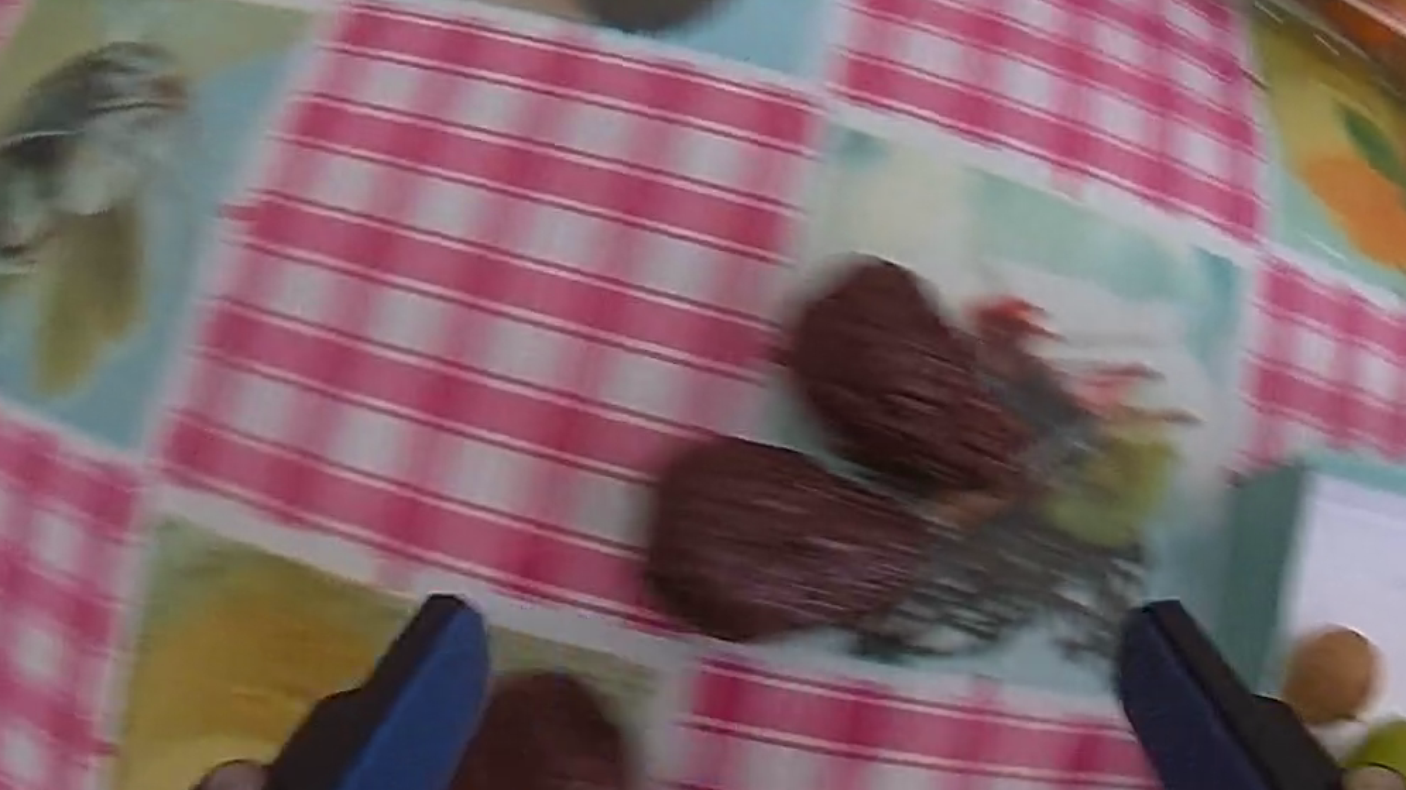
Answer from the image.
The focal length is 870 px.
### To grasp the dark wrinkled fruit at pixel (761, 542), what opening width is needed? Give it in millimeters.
33 mm.

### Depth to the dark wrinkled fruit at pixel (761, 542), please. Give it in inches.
5.6 in.

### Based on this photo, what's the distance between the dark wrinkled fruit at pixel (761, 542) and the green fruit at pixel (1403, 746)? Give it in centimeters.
15.4 cm.

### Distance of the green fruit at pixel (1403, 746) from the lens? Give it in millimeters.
146 mm.

